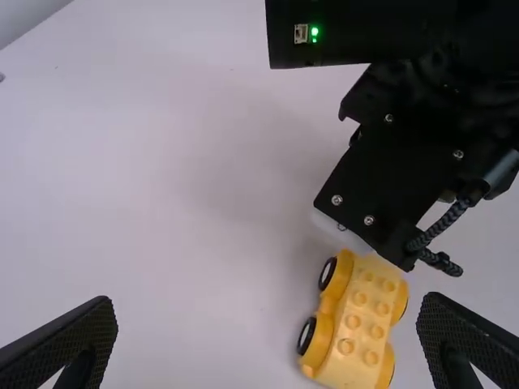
**Tell me the along-axis distance from the gripper's tips to the yellow wheeled block at (363, 315). (in centimeters) Number only.**
8.2

**Looking through the gripper camera, what's the vertical distance between the gripper's aim line and the yellow wheeled block at (363, 315), in centimeters?**
down 8.8

**Left of the end effector or right of it, where's the yellow wheeled block at (363, 315)?**
right

